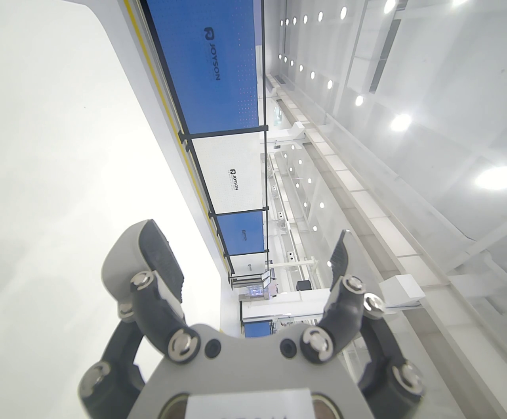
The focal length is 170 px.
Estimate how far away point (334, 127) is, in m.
4.971
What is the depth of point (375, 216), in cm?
356.8
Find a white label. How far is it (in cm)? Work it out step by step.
Position in the image: (284, 403)
Edge pixels: (187, 403), (311, 403)
Span in pixels = 311 - 187 = 124 px
True span ≈ 3.4 cm
Depth = focal length · true span / span in pixels = 170 · 3.4 / 124 = 4.7 cm
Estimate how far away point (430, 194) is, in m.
2.892
